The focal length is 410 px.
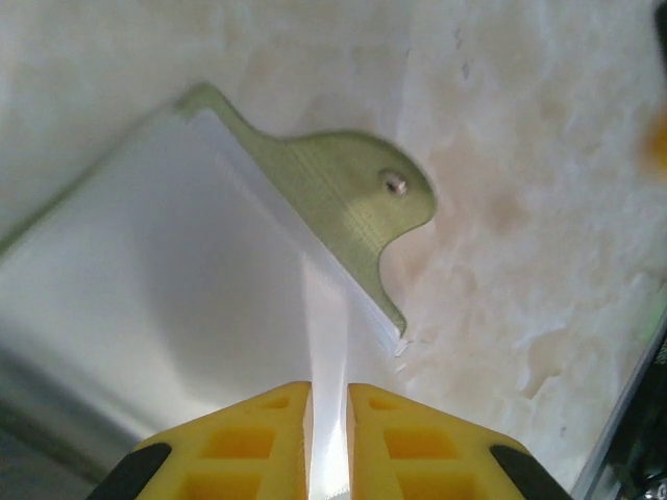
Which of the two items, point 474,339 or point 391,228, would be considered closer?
point 391,228

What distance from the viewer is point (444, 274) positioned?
166mm

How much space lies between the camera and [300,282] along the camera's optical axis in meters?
0.130

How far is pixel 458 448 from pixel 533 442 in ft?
0.541

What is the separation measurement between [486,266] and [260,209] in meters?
0.108

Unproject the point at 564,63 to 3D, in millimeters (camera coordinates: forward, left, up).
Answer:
(218, -128, 102)

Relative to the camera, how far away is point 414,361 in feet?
0.514

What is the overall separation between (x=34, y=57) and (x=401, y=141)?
0.114 metres

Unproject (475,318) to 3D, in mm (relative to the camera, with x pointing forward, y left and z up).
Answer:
(176, -64, -28)

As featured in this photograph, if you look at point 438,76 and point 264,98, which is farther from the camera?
point 438,76

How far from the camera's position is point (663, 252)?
280mm

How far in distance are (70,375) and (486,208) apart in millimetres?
164

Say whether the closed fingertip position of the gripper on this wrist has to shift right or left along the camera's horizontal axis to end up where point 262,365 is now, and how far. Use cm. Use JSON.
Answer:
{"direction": "left", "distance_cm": 2.0}

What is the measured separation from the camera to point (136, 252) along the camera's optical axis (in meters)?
0.106

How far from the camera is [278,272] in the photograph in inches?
4.97

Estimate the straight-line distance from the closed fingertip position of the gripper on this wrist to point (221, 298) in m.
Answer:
0.044

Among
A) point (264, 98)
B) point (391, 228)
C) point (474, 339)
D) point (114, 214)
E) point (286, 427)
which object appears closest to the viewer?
point (286, 427)

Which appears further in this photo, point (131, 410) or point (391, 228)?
point (391, 228)

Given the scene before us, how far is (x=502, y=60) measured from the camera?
0.621 ft

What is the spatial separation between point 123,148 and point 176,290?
3.9cm

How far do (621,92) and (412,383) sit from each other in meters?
0.234

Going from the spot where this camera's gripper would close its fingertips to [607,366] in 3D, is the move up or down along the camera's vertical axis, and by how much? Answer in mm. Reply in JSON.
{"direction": "down", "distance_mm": 31}

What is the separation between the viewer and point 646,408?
0.253 m

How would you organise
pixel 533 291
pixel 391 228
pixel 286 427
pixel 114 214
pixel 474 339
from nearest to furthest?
1. pixel 286 427
2. pixel 114 214
3. pixel 391 228
4. pixel 474 339
5. pixel 533 291

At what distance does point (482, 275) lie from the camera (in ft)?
0.586

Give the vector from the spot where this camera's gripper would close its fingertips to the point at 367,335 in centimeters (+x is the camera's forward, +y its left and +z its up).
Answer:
(5.0, -1.3, 0.5)

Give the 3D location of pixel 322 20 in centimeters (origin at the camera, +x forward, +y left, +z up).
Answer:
(13.8, 0.1, 7.9)
